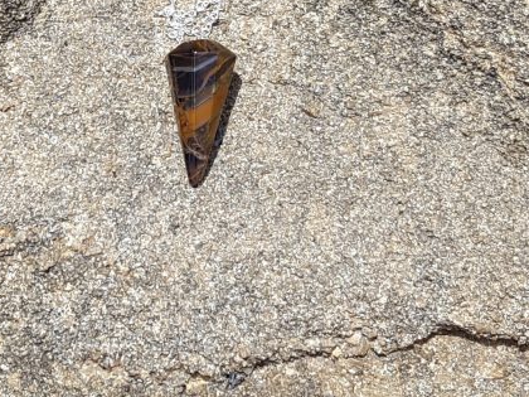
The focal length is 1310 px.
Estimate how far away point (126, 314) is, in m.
0.343
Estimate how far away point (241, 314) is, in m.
0.341
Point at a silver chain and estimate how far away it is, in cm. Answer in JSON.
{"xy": [188, 17], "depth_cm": 37.0}
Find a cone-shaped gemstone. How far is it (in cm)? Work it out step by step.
Location: (199, 98)
Endpoints: (195, 185), (202, 39)
Size in pixels = √((202 − 195)² + (185 − 39)²) = 146 px
Real size ≈ 4.0 cm
Distance = focal length × real size / size in pixels = 1310 × 4.0 / 146 = 35.9 cm
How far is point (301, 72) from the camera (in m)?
0.366
